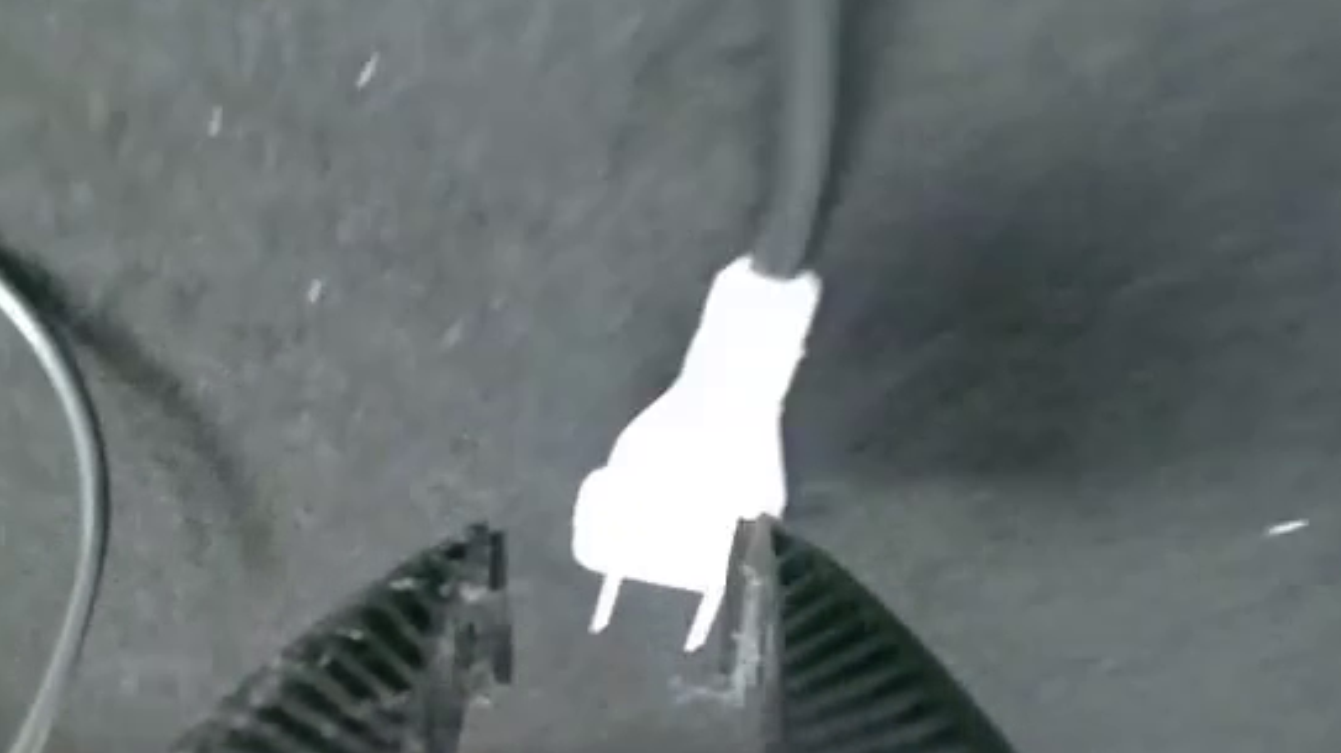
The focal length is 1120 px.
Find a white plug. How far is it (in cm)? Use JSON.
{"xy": [692, 470], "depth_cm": 13.2}
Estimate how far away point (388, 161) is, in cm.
11.3
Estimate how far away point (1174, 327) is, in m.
0.12
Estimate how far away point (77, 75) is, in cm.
11.1
